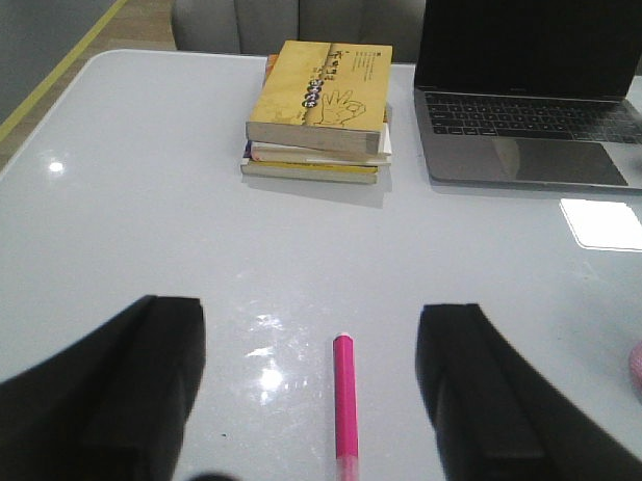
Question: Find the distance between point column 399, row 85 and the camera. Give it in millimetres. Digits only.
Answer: 742

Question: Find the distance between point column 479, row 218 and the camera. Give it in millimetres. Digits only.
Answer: 540

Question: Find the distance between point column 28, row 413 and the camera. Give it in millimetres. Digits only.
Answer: 67

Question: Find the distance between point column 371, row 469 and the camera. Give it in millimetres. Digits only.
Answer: 353

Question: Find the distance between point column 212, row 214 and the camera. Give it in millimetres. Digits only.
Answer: 526

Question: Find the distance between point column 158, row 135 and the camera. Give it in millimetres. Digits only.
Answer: 623

